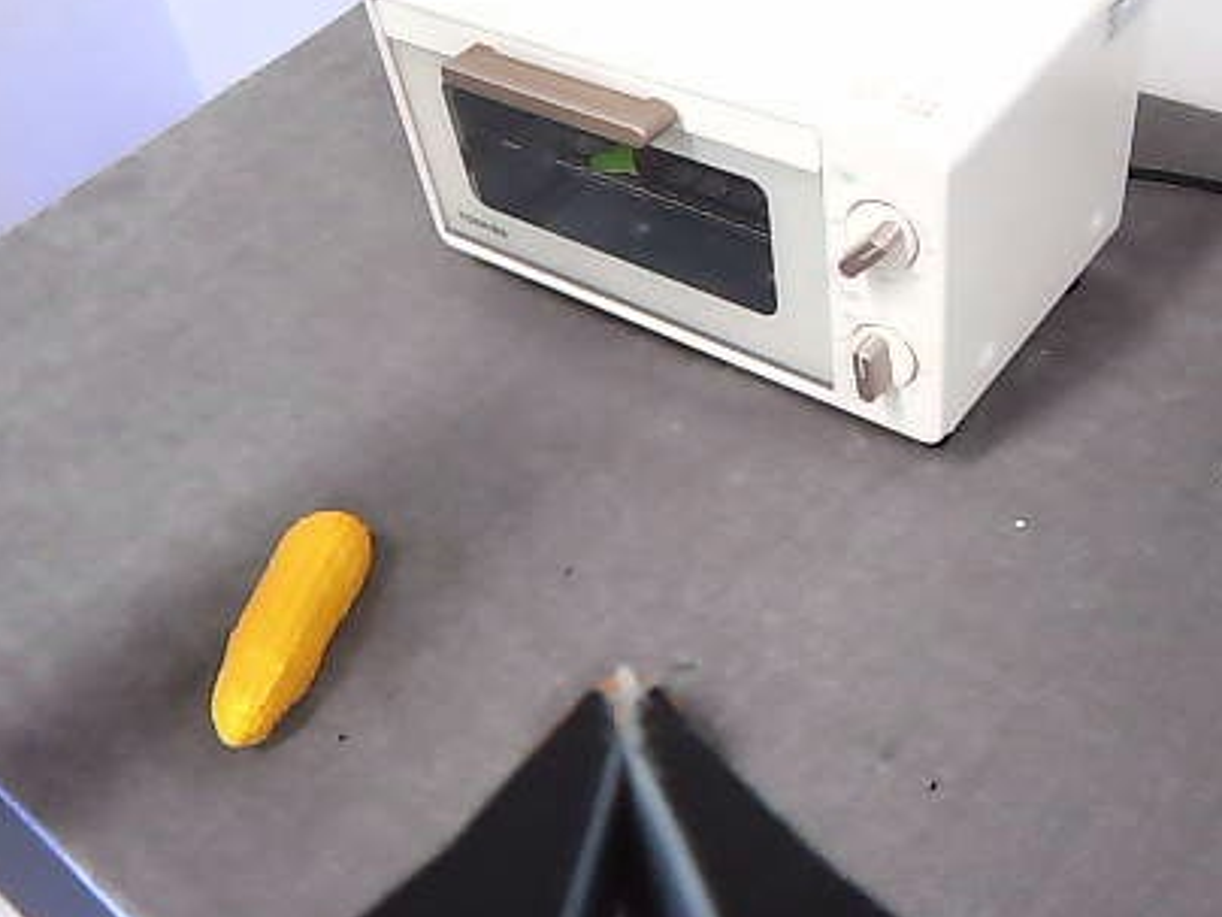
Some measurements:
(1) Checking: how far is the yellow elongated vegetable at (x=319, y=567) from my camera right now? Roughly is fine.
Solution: 0.68 m.
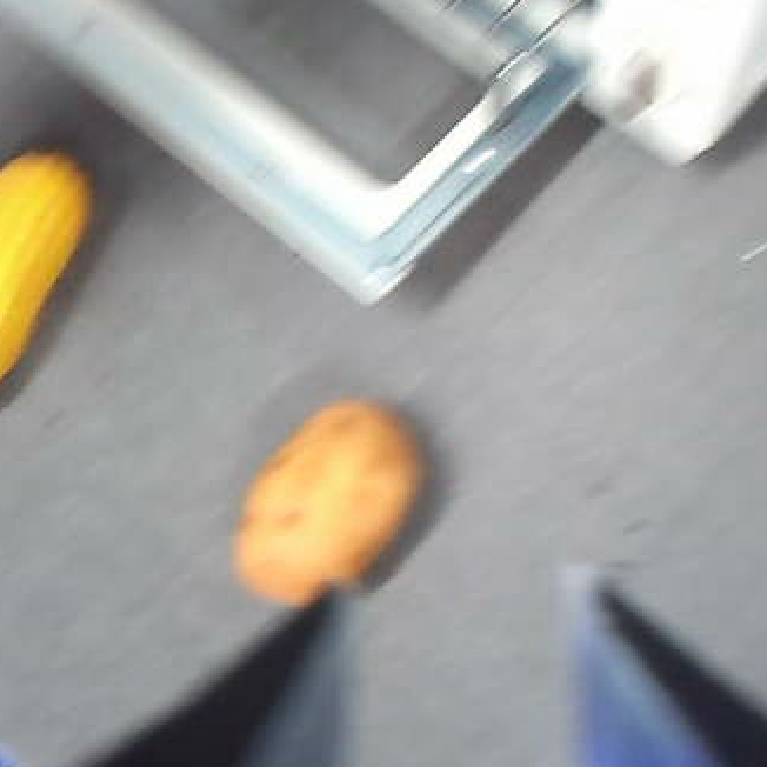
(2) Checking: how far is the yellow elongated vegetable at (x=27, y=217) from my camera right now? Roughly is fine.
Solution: 0.49 m.
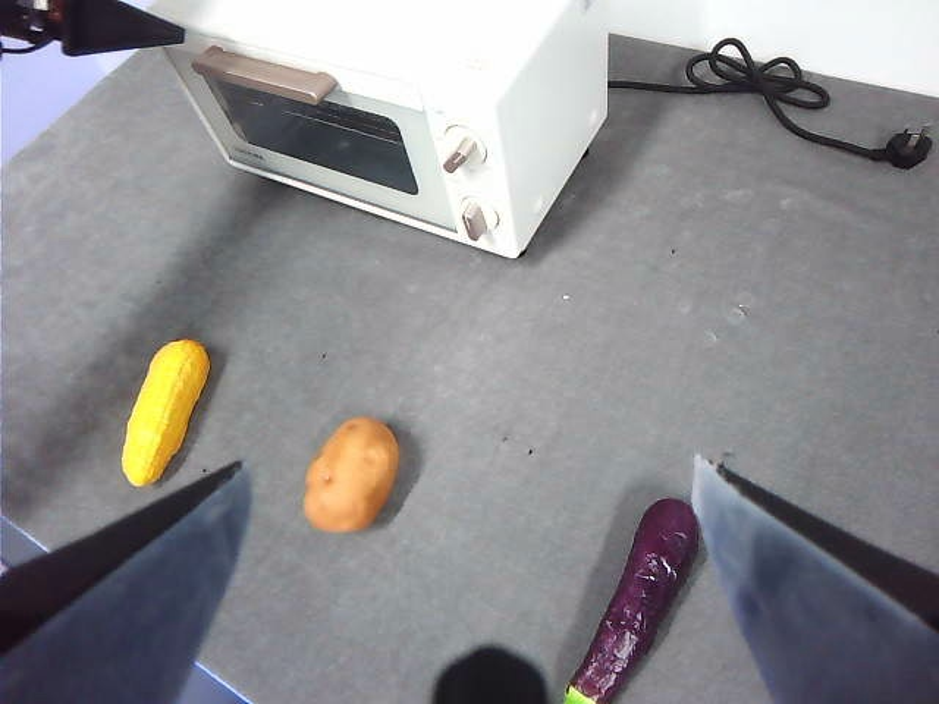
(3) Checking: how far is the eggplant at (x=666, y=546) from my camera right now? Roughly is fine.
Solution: 0.10 m.
